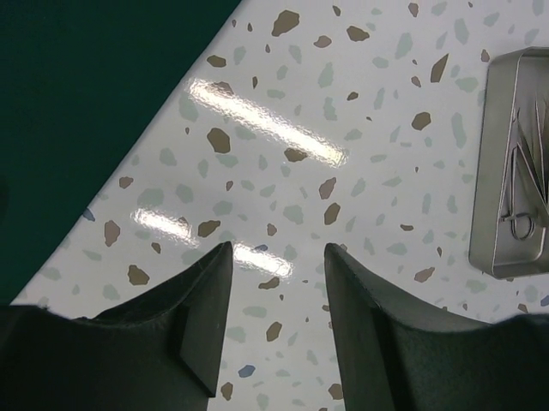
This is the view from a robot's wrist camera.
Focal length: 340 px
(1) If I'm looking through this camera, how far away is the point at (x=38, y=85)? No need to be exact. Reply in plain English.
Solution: The point at (x=38, y=85) is at a depth of 0.23 meters.
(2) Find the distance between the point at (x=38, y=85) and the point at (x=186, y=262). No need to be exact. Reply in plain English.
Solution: A string stretched from the point at (x=38, y=85) to the point at (x=186, y=262) would measure 0.16 meters.
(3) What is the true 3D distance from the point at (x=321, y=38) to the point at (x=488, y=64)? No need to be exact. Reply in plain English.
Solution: The actual distance between the point at (x=321, y=38) and the point at (x=488, y=64) is close to 0.16 meters.
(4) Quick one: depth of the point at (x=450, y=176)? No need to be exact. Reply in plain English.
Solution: The range from the camera to the point at (x=450, y=176) is 0.31 meters.
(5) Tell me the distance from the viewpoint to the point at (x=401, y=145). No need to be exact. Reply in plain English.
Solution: Measured from the camera, the point at (x=401, y=145) is 0.29 meters away.
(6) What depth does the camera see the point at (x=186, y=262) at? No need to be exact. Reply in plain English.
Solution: The camera is separated from the point at (x=186, y=262) by 0.28 meters.
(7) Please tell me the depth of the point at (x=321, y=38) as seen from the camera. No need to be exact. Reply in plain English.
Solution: Measured from the camera, the point at (x=321, y=38) is 0.26 meters away.
